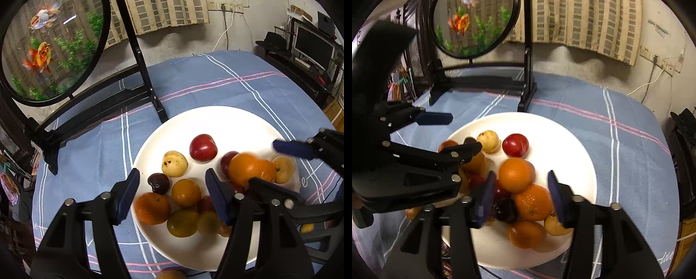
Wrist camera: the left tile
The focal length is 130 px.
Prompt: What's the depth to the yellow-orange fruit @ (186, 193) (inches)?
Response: 5.7 in

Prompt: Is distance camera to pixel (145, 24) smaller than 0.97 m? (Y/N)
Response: Y

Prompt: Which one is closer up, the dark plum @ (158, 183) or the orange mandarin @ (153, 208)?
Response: the orange mandarin

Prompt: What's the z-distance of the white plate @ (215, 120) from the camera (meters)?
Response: 0.224 m

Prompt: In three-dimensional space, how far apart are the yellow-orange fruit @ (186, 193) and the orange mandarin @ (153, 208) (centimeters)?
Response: 4.3 cm

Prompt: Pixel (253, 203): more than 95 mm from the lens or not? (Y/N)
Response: N

